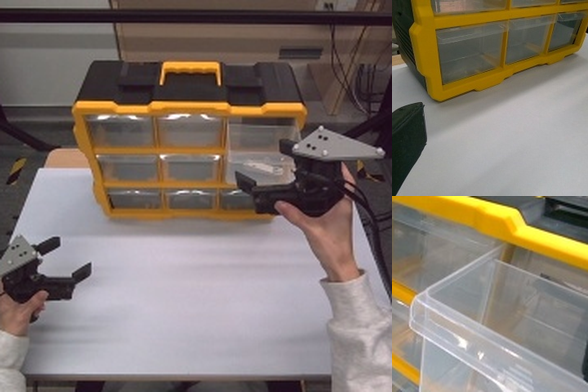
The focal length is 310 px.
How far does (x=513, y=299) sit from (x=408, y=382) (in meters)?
0.189

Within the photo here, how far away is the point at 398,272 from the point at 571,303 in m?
0.165

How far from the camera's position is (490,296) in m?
0.214

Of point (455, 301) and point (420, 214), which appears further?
point (420, 214)

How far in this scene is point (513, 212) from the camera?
20.8 centimetres

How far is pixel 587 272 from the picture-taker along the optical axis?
0.650 ft

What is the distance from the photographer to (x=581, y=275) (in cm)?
20.0

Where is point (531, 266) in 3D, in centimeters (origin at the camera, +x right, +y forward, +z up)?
(2.5, 21.5, 1.8)

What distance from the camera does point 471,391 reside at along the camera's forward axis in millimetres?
167

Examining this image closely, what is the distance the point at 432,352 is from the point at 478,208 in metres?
0.103

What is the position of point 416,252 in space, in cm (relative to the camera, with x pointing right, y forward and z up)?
(-6.3, 26.5, 3.6)

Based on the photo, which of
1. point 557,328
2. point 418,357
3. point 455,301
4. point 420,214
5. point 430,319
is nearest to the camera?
point 430,319

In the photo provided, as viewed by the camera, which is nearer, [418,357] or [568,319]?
[568,319]

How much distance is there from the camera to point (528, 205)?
0.748ft

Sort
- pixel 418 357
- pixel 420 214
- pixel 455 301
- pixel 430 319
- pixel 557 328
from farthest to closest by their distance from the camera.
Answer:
pixel 418 357 > pixel 420 214 > pixel 557 328 > pixel 455 301 > pixel 430 319

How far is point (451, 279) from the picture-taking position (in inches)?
6.48

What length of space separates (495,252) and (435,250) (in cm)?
7.1

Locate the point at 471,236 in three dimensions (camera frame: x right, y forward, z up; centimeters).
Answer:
(-1.4, 22.2, 4.0)

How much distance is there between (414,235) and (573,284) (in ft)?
0.436

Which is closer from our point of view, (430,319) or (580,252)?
(430,319)

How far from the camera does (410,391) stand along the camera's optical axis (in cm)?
33.3

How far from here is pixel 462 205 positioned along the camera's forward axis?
0.218m

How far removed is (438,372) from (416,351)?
0.503ft
